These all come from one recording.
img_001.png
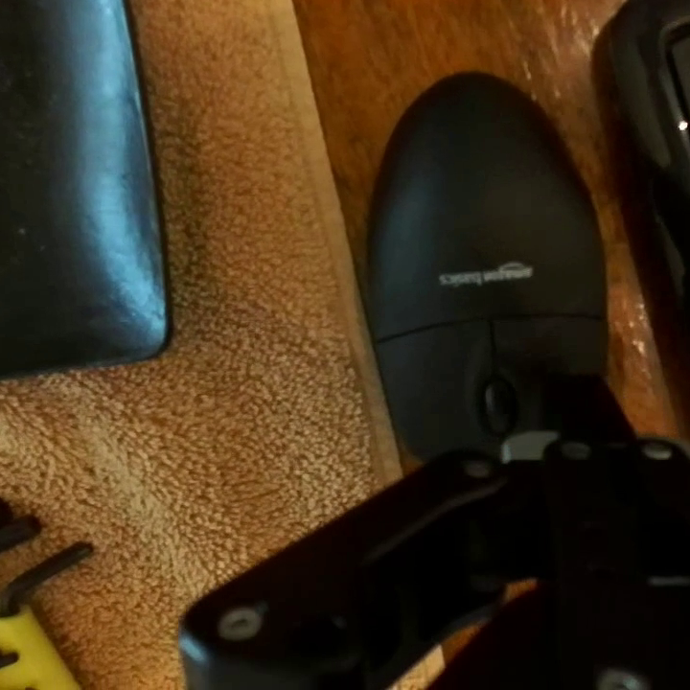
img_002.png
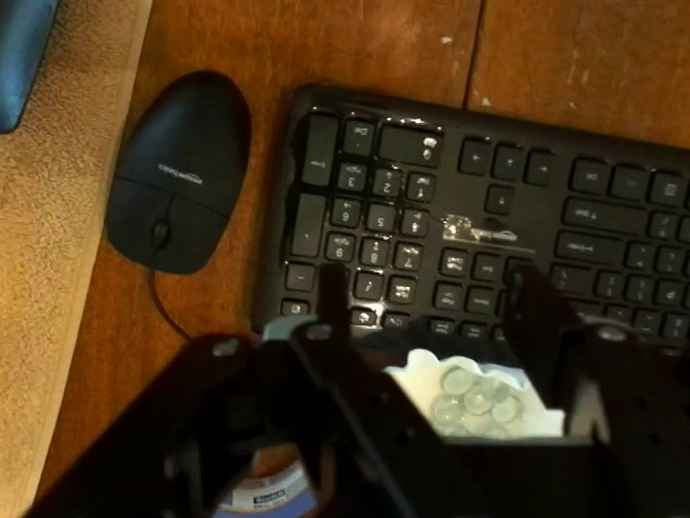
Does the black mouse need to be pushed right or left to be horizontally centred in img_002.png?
Right
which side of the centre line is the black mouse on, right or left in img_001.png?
Right
